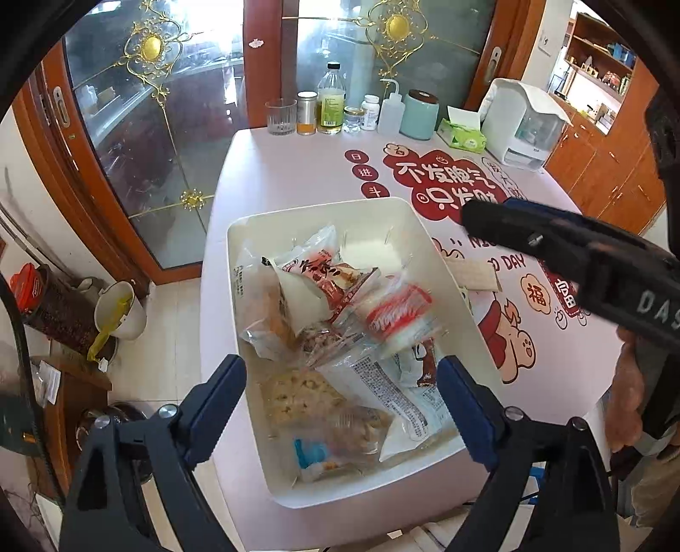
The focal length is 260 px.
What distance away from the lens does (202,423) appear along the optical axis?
0.229ft

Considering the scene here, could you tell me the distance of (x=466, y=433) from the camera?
0.077 meters

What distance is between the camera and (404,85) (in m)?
0.587

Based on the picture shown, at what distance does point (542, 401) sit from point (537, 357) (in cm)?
7.6

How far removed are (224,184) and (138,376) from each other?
100.4 cm

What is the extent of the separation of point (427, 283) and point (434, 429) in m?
0.187

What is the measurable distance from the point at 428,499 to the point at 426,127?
2.675ft

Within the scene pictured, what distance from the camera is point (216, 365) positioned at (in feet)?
0.935

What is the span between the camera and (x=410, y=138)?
64.3cm

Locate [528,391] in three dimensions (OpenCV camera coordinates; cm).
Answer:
(29.2, 16.1, 30.0)

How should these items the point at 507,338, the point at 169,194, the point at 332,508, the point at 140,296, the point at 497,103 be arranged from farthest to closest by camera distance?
the point at 140,296
the point at 169,194
the point at 497,103
the point at 507,338
the point at 332,508

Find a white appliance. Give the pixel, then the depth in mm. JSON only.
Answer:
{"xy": [522, 123], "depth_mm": 510}

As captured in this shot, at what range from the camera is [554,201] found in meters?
0.614

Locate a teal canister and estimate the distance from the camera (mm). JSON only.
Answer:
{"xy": [420, 114], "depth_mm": 572}

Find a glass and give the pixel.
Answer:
[280, 116]

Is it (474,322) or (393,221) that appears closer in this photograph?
(474,322)

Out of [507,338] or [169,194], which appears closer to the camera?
[507,338]

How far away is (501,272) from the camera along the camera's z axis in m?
0.414

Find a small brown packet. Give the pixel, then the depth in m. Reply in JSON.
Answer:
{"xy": [427, 365], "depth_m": 0.248}

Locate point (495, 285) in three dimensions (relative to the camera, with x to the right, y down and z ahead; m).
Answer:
(0.271, -0.004, 0.393)

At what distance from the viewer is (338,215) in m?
0.344

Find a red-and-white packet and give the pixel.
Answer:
(399, 314)

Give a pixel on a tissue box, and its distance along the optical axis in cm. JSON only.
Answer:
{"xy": [461, 133], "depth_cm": 60.9}
